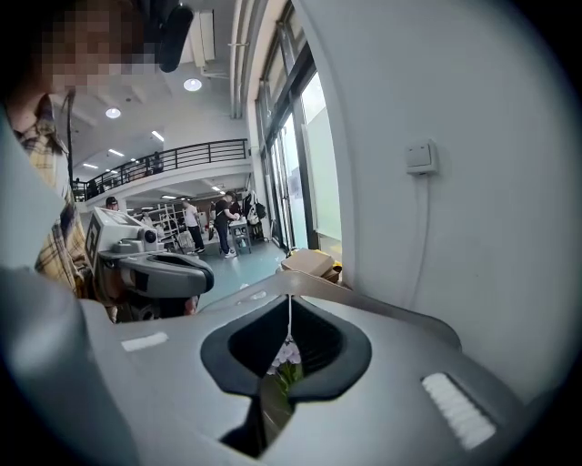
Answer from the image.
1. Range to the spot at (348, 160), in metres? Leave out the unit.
0.527
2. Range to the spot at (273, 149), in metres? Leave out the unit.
2.756
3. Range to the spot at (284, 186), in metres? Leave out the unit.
2.415
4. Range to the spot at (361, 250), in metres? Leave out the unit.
0.574
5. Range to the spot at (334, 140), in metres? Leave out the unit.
0.566
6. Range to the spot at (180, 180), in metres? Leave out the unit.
4.181
